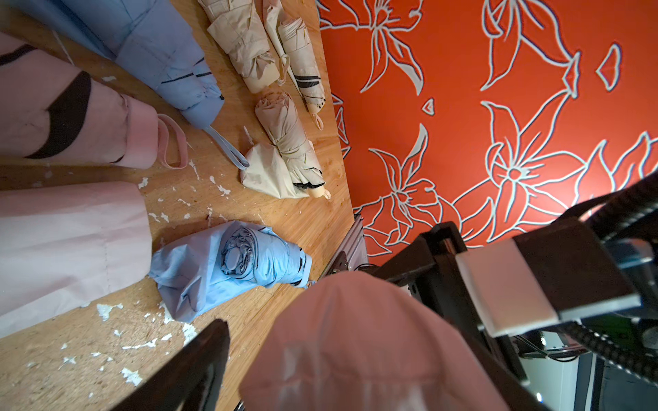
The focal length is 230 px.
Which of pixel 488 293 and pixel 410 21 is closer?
pixel 488 293

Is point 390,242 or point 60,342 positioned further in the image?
point 390,242

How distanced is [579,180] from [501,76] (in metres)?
0.311

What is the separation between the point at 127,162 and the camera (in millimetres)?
185

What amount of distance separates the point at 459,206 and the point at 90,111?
2.540 ft

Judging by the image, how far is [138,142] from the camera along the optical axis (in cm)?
18.6

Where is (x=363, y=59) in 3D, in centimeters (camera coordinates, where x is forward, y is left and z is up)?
(67.4, -8.9, 38.2)

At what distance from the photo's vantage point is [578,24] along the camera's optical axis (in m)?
0.499

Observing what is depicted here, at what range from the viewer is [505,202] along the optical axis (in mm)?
651

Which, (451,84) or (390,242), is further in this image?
(390,242)

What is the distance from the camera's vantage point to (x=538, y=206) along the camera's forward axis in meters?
0.624

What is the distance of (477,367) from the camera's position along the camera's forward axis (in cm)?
6.8

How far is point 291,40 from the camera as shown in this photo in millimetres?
414

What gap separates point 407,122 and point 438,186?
0.205 metres

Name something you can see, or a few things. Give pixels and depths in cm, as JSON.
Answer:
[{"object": "pink umbrella", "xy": [89, 125], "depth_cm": 15.4}]

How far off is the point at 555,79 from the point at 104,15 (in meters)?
0.793

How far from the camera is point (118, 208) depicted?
6.45 inches

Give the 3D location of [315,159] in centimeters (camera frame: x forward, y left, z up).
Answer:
(40.5, 3.0, 6.5)
